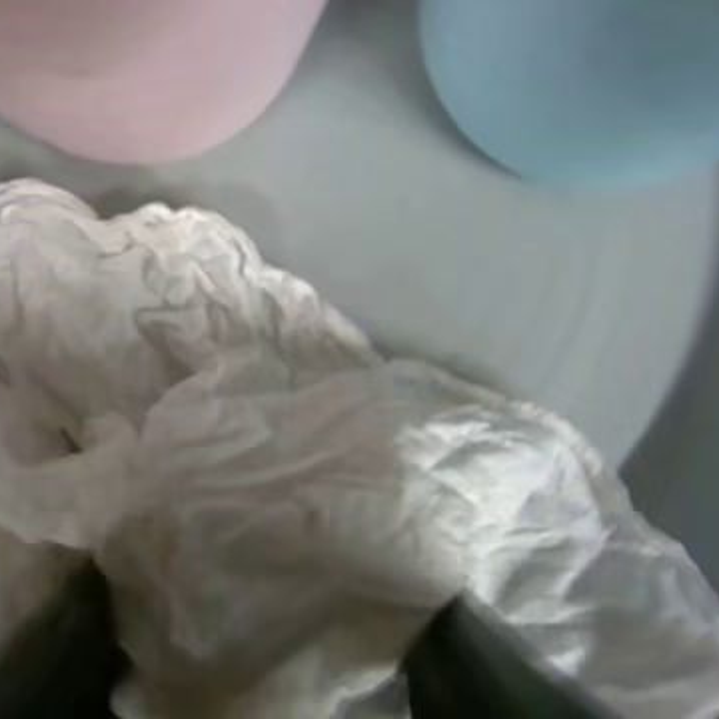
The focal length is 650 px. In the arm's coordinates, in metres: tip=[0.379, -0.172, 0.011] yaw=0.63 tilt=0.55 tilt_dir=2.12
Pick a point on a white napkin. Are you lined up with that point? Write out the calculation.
White napkin: pixel (298, 488)
Going straight down, the gripper lands at: (262, 590)
Gap right in the picture ≈ 0.004 m
Gap up in the picture ≈ 0.016 m
Picture right, in the arm's axes = (cos(yaw), sin(yaw)) = (cos(0.63), sin(0.63)) = (0.808, 0.589)
Picture up, in the arm's axes = (-sin(yaw), cos(yaw)) = (-0.589, 0.808)
Move = gap right × picture right + gap up × picture up = 0.004 × (0.808, 0.589) + 0.016 × (-0.589, 0.808) = (-0.006, 0.015) m
Goal = tip + move = (0.379, -0.172) + (-0.006, 0.015) = (0.373, -0.157) m
Distance to move = √((-0.006)² + 0.015²) = 0.016 m
Lined up (within 0.02 m)? 0.016 < 0.02, so yes
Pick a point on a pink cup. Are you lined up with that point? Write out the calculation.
Pink cup: pixel (130, 78)
Going straight down, the gripper lands at: (262, 590)
Gap right in the picture ≈ -0.017 m
Gap up in the picture ≈ 0.065 m
Picture right, in the arm's axes = (cos(yaw), sin(yaw)) = (cos(0.63), sin(0.63)) = (0.808, 0.589)
Picture up, in the arm's axes = (-sin(yaw), cos(yaw)) = (-0.589, 0.808)
Move = gap right × picture right + gap up × picture up = -0.017 × (0.808, 0.589) + 0.065 × (-0.589, 0.808) = (-0.052, 0.043) m
Goal = tip + move = (0.379, -0.172) + (-0.052, 0.043) = (0.327, -0.129) m
Distance to move = √((-0.052)² + 0.043²) = 0.067 m
Lined up (within 0.02 m)? 0.067 ≥ 0.02, so no
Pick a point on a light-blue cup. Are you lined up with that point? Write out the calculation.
Light-blue cup: pixel (606, 92)
Going straight down, the gripper lands at: (262, 590)
Gap right in the picture ≈ 0.042 m
Gap up in the picture ≈ 0.066 m
Picture right, in the arm's axes = (cos(yaw), sin(yaw)) = (cos(0.63), sin(0.63)) = (0.808, 0.589)
Picture up, in the arm's axes = (-sin(yaw), cos(yaw)) = (-0.589, 0.808)
Move = gap right × picture right + gap up × picture up = 0.042 × (0.808, 0.589) + 0.066 × (-0.589, 0.808) = (-0.005, 0.078) m
Goal = tip + move = (0.379, -0.172) + (-0.005, 0.078) = (0.374, -0.094) m
Distance to move = √((-0.005)² + 0.078²) = 0.078 m
Lined up (within 0.02 m)? 0.078 ≥ 0.02, so no
